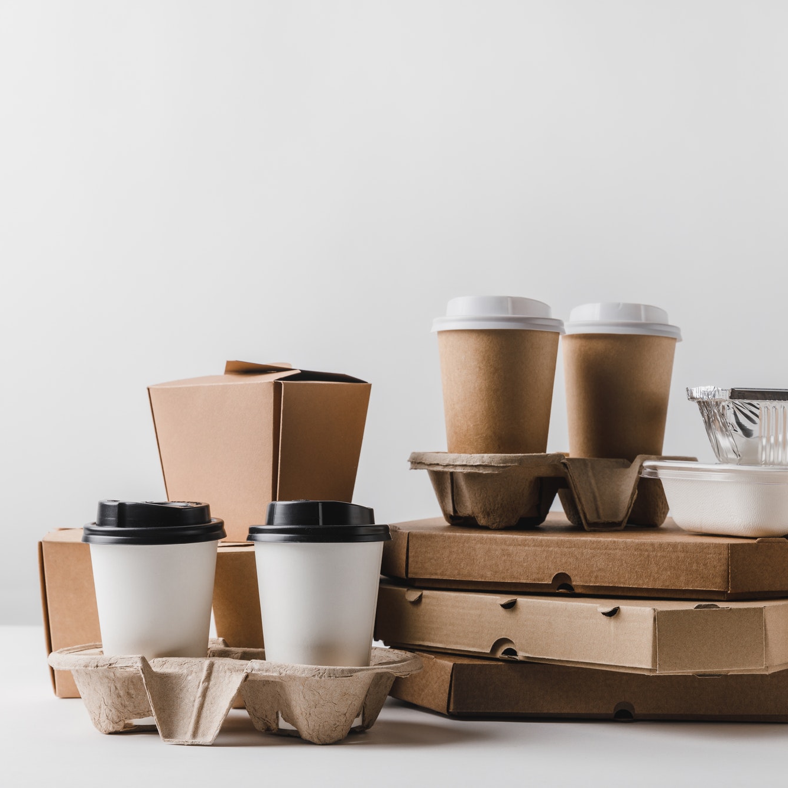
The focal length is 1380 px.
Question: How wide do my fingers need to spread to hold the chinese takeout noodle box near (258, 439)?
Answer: around 11.6 centimetres

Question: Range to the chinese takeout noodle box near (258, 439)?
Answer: around 100.6 centimetres

